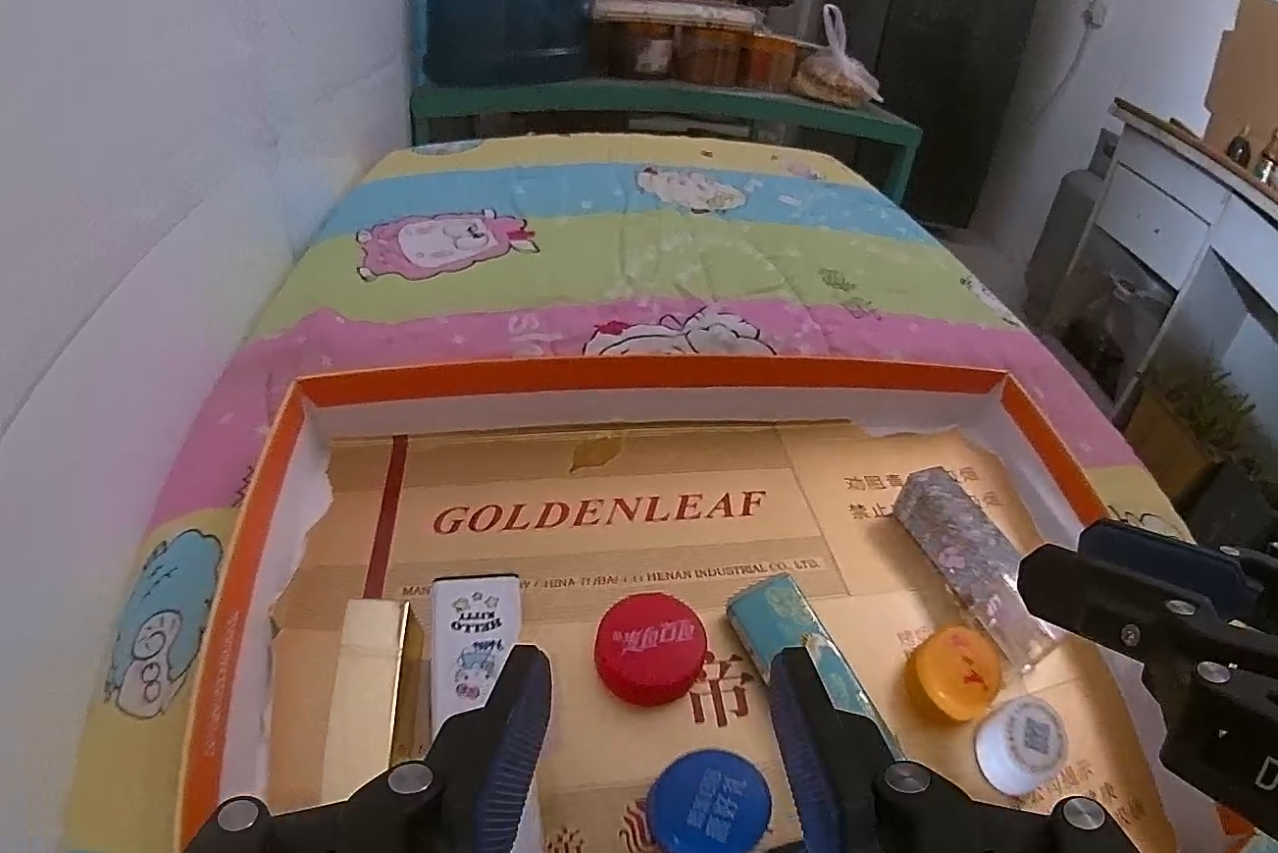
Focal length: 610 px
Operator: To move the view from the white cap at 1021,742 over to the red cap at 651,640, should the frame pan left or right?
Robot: left
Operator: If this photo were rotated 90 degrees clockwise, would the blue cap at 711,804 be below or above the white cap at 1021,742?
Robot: above
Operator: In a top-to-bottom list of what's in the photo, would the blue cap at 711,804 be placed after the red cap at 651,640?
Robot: yes
